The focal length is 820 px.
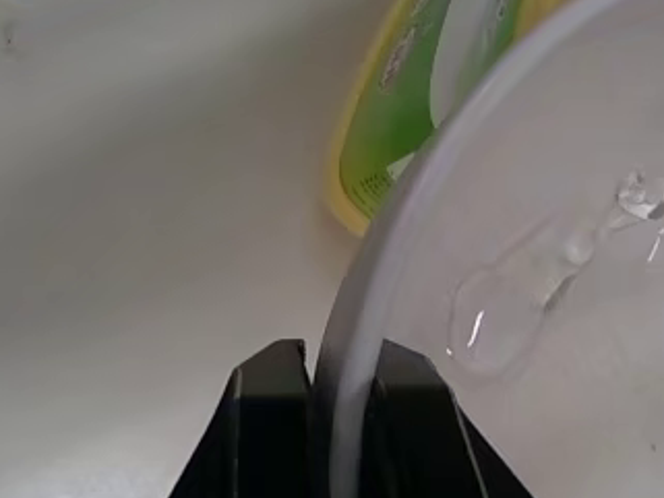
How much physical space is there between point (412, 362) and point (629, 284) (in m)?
0.069

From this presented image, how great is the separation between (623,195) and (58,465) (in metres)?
0.214

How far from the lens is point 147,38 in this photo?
307 millimetres

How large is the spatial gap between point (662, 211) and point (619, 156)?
1.5cm

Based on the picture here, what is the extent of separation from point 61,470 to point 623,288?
0.677ft

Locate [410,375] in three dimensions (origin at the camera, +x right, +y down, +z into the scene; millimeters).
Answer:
(8, 12, 79)

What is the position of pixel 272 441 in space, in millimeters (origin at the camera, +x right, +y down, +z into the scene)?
(-5, 17, 71)

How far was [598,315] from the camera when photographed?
0.446 ft

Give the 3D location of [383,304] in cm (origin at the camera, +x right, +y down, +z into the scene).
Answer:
(0.5, 0.6, 8.0)

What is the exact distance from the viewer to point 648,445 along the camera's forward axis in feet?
0.462

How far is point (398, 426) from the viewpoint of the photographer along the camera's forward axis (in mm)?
73

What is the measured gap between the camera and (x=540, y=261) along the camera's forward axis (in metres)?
0.129

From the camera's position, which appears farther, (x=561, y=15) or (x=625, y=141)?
(x=625, y=141)

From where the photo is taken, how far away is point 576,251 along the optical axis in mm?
131

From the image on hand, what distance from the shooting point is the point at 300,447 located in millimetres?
71

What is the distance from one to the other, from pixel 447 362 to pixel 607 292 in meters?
0.032

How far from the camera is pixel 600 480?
0.137 m

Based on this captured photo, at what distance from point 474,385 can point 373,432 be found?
0.179 ft

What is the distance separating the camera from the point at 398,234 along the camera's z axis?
3.21 inches
